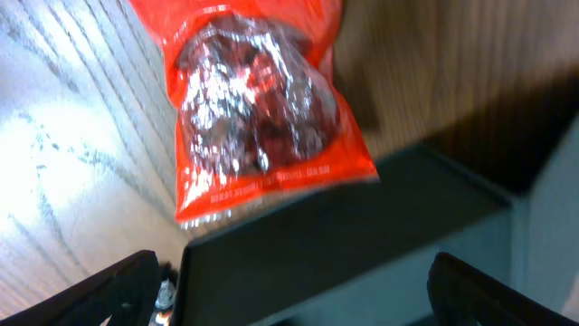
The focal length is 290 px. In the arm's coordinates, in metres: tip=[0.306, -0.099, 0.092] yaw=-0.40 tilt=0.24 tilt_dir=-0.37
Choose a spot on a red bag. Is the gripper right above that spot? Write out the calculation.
Red bag: pixel (268, 136)
Spot straight below the gripper: (261, 180)
Offset right in the image ~ 0.005 m
Offset up in the image ~ 0.023 m
Image right, in the arm's axes = (cos(yaw), sin(yaw)) = (cos(-0.40), sin(-0.40)) = (0.921, -0.389)
Image up, in the arm's axes = (-sin(yaw), cos(yaw)) = (0.389, 0.921)
Move = offset right * image right + offset up * image up = 0.005 * (0.921, -0.389) + 0.023 * (0.389, 0.921) = (0.014, 0.019) m
Target = tip + move = (0.306, -0.099) + (0.014, 0.019) = (0.320, -0.080) m
Distance to move = sqrt(0.014**2 + 0.019**2) = 0.024 m
Lined up (within 0.02 m)? 0.024 >= 0.02, so no
